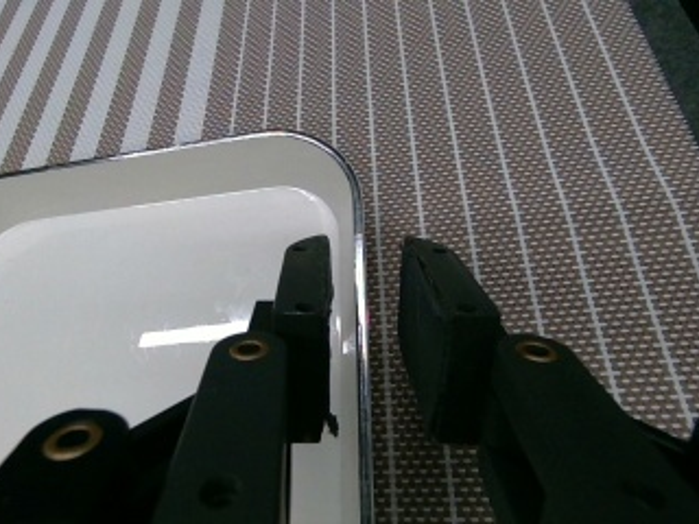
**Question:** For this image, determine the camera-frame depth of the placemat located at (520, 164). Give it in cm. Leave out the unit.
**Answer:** 14.2

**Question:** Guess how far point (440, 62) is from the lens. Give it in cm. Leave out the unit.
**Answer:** 16.7

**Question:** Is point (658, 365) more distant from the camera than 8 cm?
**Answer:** yes

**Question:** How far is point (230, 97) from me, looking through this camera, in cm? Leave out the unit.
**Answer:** 18.0

